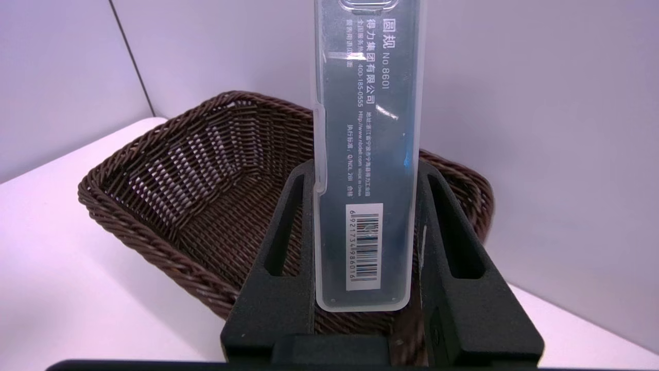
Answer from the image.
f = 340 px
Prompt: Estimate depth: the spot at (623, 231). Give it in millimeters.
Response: 243 mm.

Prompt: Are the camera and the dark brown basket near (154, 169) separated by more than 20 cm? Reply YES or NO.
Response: YES.

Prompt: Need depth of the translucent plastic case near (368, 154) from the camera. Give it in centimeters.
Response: 10 cm.

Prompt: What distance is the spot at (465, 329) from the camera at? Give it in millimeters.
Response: 63 mm.

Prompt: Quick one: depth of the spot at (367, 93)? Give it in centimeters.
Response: 10 cm.

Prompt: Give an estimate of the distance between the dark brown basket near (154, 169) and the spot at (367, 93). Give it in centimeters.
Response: 29 cm.

